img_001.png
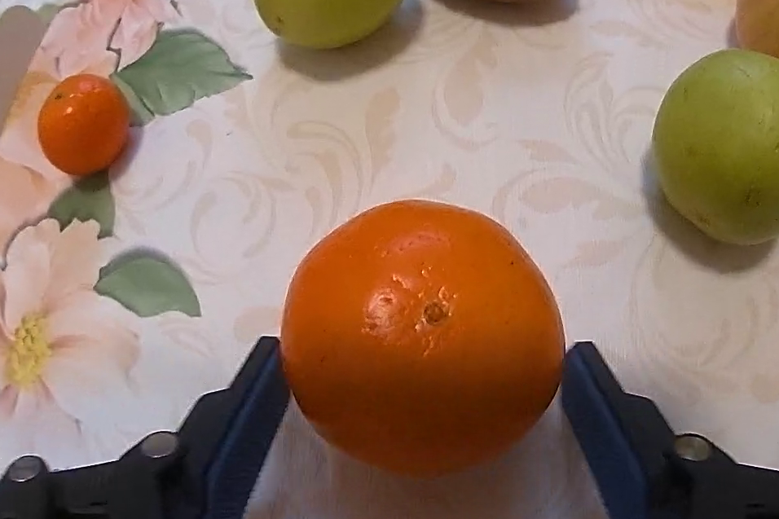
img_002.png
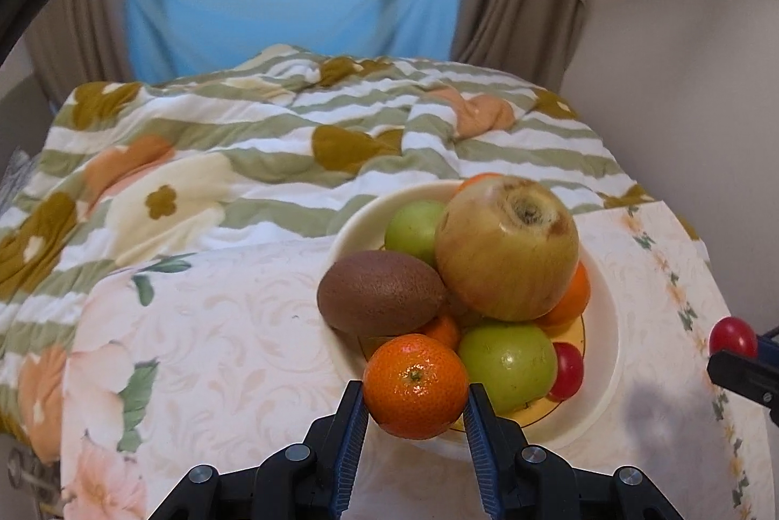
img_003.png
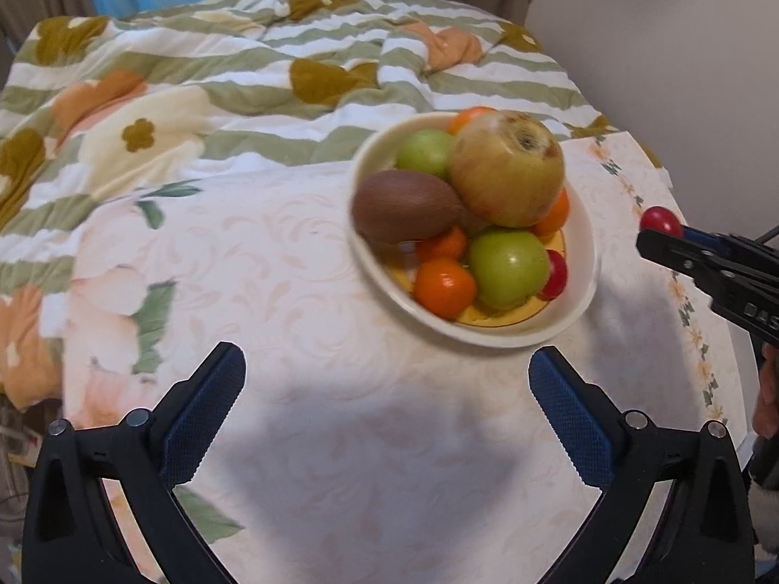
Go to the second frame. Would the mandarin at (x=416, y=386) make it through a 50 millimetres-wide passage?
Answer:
yes
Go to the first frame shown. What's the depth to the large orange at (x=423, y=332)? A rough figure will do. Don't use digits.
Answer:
eighty-five millimetres
